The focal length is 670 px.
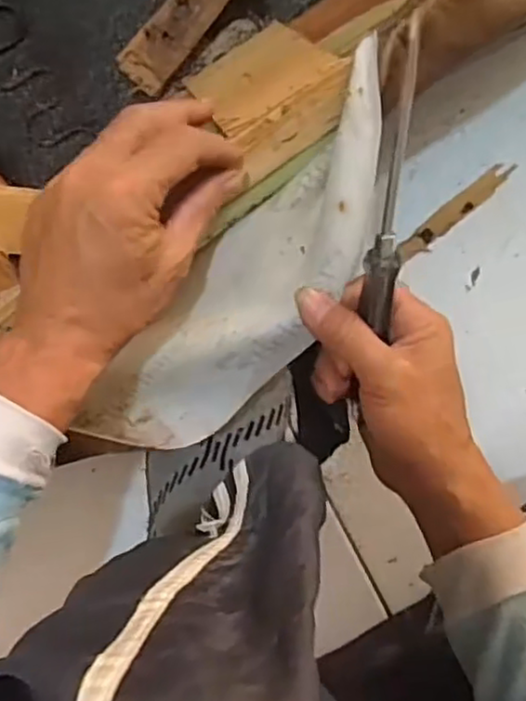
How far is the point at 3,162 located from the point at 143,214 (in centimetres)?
21.3

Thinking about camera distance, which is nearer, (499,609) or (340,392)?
(499,609)

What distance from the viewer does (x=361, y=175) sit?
383mm

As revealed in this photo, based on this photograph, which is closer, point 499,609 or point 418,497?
point 499,609

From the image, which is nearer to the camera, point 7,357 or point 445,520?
point 7,357

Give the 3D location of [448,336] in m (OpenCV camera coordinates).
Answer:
(0.109, -0.009, 0.404)

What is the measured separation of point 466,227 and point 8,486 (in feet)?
1.34

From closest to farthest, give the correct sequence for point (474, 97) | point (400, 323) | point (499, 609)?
point (499, 609), point (400, 323), point (474, 97)

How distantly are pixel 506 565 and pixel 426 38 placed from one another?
0.29 meters

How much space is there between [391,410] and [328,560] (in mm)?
242

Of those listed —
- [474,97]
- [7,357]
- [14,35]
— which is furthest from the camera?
[474,97]

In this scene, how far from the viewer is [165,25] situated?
45.0cm

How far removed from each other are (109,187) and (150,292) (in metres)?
0.06

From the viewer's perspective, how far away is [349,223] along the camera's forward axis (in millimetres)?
389

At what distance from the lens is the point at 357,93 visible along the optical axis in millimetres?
373

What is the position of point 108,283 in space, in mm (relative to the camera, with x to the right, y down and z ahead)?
(-78, -34, 327)

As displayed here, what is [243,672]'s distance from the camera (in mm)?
176

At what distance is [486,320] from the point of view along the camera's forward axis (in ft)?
1.85

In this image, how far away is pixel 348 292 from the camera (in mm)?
400

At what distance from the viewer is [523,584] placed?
1.192 ft

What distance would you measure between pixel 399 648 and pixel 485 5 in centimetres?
41.9

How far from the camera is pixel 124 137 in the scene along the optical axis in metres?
0.33

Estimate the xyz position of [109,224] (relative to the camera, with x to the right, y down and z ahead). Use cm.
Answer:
(-7.5, -6.1, 31.6)
